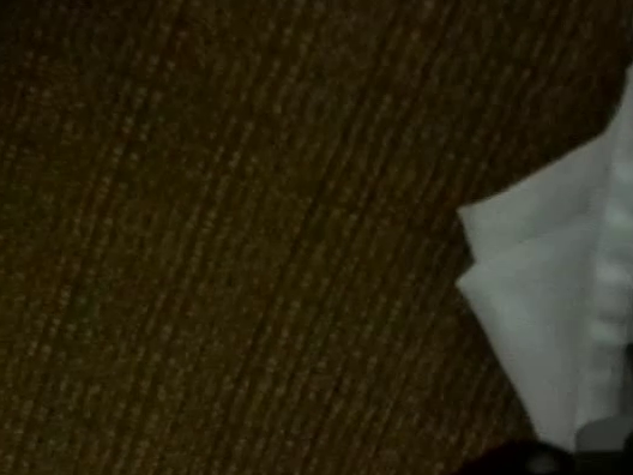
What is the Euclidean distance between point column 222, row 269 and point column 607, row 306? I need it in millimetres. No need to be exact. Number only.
88

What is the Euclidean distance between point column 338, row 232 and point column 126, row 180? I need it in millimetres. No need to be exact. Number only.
48

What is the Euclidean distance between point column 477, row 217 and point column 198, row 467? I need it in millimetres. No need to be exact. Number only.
90

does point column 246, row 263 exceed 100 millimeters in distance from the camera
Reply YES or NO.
YES.

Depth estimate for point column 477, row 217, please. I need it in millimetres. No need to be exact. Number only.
182

